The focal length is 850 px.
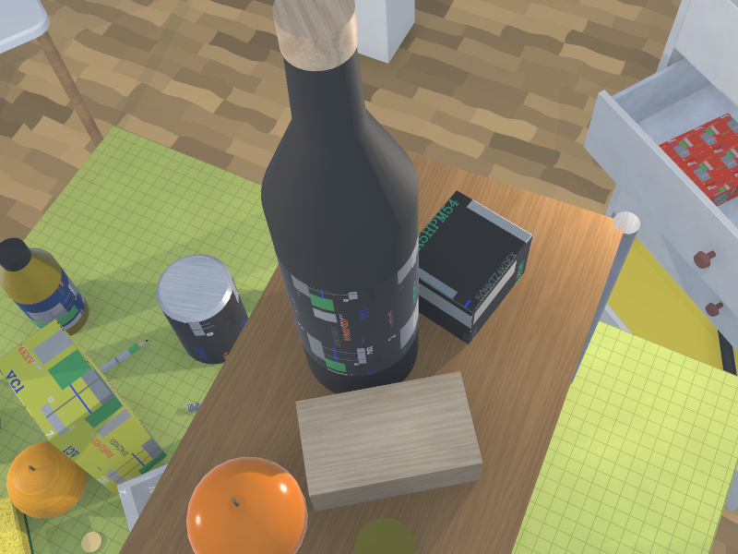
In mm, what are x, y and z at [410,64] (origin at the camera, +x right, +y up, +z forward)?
(112, 568, 2273)

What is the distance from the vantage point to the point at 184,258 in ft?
2.718

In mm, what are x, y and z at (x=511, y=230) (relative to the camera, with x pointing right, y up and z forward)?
(92, 30, 550)

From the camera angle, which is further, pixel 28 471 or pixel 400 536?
pixel 28 471

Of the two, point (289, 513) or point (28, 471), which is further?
point (28, 471)

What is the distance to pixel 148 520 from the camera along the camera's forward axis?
52.4 cm

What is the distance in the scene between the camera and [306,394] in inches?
21.95

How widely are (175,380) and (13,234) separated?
138.1cm

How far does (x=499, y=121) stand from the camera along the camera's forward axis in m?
2.167

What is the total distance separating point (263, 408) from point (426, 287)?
132 mm

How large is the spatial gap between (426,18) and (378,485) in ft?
6.685

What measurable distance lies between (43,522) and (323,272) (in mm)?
562

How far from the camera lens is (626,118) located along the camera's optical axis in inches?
52.68

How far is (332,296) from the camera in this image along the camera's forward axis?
427 mm

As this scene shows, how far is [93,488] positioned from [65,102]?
5.481 ft

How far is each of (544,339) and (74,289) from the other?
53.6 cm

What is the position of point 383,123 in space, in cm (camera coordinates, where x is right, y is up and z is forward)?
(3.7, 39.4, 218.3)

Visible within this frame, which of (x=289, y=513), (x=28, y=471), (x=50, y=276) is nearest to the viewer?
(x=289, y=513)

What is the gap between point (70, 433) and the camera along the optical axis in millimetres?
694

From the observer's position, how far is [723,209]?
1416 mm

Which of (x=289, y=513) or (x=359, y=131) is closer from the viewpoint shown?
(x=359, y=131)

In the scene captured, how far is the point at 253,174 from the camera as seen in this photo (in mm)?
2126

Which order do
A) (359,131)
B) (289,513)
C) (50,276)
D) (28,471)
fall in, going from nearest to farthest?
(359,131) < (289,513) < (28,471) < (50,276)
